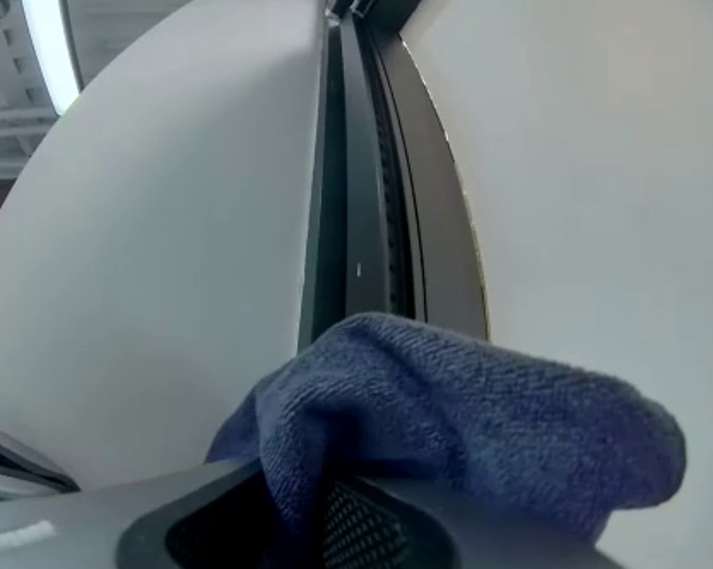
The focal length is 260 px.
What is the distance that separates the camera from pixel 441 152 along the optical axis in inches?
8.46

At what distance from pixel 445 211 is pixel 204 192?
0.653 ft

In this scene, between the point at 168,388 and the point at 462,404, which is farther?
the point at 168,388

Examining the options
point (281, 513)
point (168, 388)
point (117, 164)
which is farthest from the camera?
point (117, 164)

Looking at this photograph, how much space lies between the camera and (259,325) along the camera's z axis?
188mm

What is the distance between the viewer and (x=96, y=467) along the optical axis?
91mm

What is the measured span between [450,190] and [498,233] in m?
0.047

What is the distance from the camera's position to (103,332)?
0.423ft

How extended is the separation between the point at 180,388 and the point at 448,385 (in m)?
0.172

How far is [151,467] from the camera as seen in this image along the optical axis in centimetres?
11.1

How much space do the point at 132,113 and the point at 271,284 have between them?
25.8 centimetres

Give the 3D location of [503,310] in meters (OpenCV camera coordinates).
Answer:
(0.094, 0.013, 0.160)

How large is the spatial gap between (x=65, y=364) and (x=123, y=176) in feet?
0.570

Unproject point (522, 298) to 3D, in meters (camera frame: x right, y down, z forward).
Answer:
(0.101, 0.005, 0.152)

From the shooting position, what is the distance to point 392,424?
0.077m

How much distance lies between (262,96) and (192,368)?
0.332m

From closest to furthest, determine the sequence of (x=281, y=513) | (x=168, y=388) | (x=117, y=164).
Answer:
1. (x=281, y=513)
2. (x=168, y=388)
3. (x=117, y=164)

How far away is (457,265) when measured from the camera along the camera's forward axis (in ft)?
0.541

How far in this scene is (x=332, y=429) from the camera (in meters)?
0.076

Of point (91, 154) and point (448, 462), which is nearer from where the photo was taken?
point (448, 462)

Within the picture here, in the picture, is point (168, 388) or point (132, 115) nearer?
point (168, 388)

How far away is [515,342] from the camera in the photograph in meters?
0.147

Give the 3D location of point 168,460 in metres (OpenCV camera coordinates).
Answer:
(-0.125, 0.119, 0.119)
